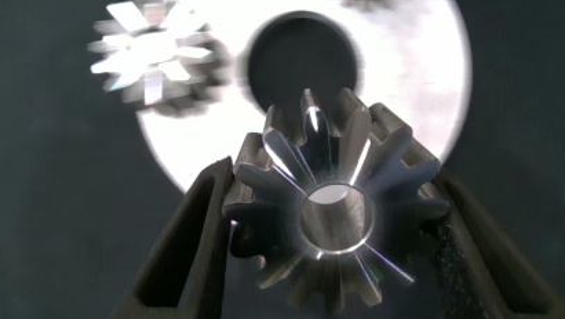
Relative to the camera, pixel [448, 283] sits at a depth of 10 cm.
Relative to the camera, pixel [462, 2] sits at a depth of 20 cm.
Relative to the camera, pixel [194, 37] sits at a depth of 17 cm.
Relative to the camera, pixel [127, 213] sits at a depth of 19 cm.
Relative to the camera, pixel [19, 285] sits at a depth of 19 cm.
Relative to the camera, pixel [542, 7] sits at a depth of 20 cm.
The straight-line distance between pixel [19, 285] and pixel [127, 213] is 6 cm.
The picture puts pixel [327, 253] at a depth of 10 cm.
